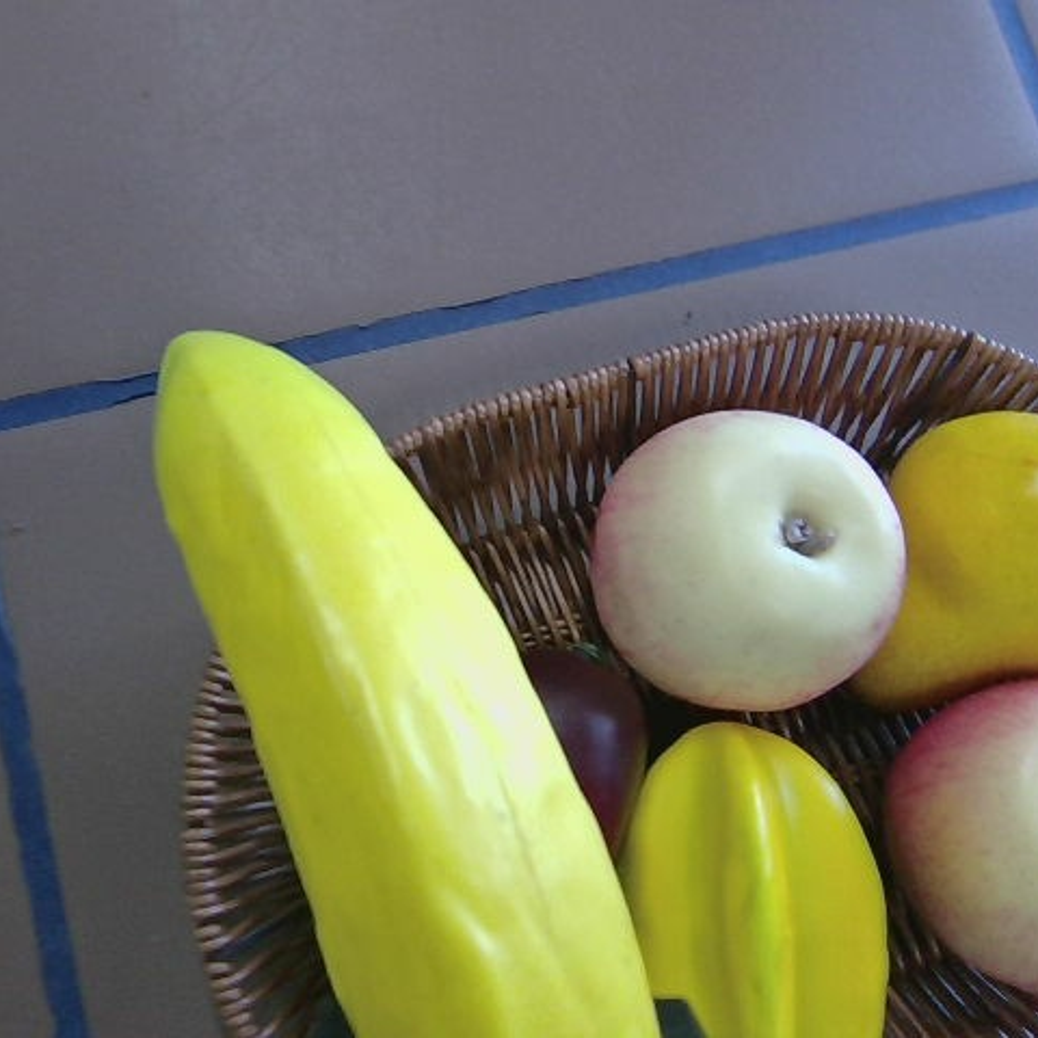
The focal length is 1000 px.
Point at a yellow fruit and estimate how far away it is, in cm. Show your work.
Position in the image: (993, 561)
Endpoints: (978, 414), (978, 686)
Apparent size = 686 − 414 = 272 px
Actual size ≈ 7.7 cm
Distance from the camera = focal length × actual size ÷ apparent size = 1000 × 7.7 ÷ 272 = 28.3 cm
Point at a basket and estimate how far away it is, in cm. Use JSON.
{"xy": [541, 431], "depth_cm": 29.3}
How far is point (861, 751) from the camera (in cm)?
31.4
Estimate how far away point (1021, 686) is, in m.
0.272
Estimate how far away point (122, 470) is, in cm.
32.0
